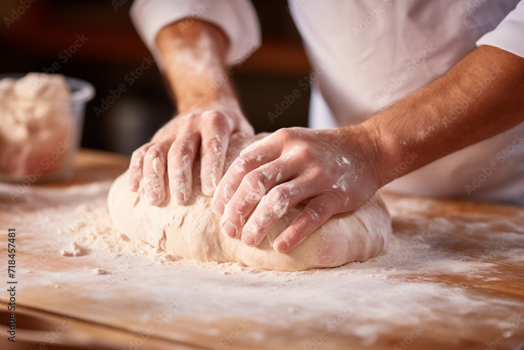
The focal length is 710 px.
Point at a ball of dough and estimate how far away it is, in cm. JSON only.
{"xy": [215, 245], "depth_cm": 65.2}
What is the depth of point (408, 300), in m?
0.59
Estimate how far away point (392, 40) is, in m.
0.81
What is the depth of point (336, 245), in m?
0.64
